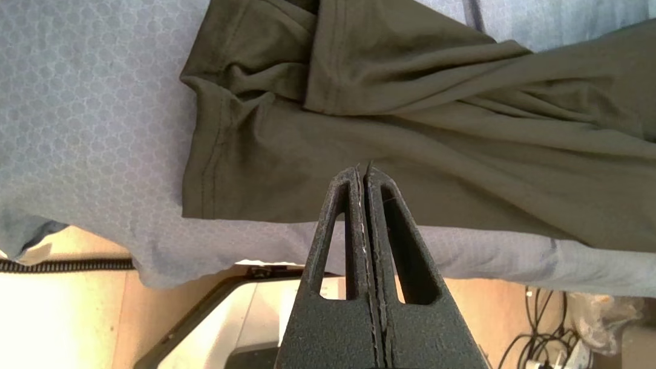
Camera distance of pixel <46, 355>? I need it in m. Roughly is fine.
0.63 m
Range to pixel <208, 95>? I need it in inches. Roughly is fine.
7 in
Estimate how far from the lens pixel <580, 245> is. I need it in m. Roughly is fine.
0.43 m
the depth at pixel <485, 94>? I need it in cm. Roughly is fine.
30 cm
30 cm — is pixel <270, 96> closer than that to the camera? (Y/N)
Y
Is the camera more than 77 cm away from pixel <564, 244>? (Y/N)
N
